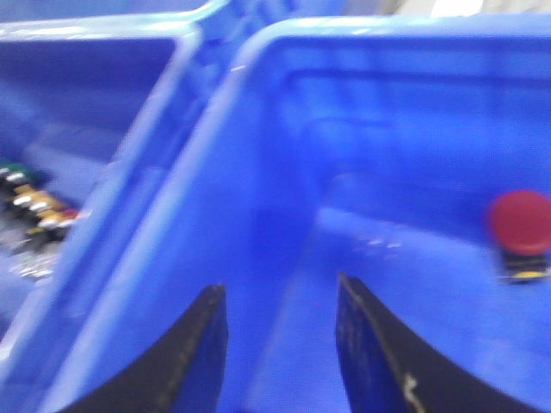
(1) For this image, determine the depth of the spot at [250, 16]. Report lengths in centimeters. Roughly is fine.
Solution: 35 centimeters
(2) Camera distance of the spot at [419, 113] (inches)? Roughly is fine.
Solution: 11 inches
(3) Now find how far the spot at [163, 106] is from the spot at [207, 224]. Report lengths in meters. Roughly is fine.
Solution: 0.09 meters
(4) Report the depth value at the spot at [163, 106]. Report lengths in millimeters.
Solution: 284 millimeters
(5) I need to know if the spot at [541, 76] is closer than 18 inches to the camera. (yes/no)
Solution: Yes
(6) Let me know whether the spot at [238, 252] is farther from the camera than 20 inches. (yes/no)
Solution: No
